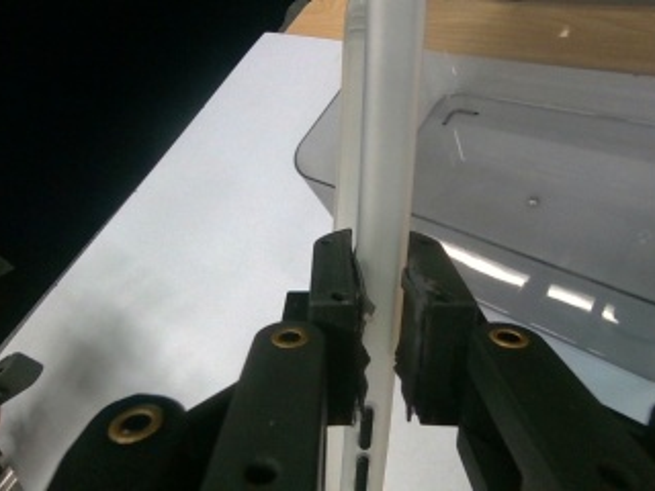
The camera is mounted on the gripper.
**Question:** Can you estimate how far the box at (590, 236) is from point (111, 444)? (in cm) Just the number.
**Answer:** 29.6

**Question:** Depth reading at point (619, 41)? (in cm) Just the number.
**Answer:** 34.9

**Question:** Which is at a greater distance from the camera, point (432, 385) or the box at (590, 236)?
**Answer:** box at (590, 236)

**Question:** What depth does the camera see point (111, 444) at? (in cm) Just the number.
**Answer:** 5.4

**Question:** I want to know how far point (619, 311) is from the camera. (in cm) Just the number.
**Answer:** 18.2

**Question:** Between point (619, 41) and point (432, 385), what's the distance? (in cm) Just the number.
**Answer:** 39.1

